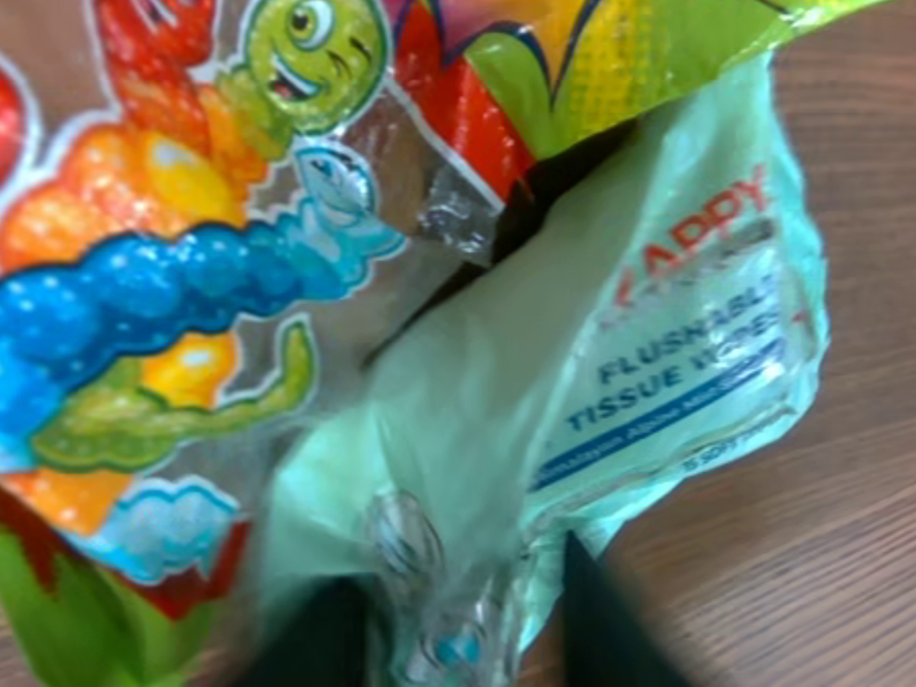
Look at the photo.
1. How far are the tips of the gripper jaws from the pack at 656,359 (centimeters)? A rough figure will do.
4
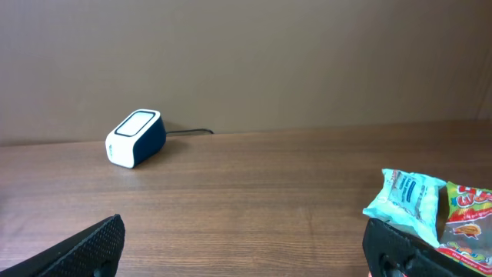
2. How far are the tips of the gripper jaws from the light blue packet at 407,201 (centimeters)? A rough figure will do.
32
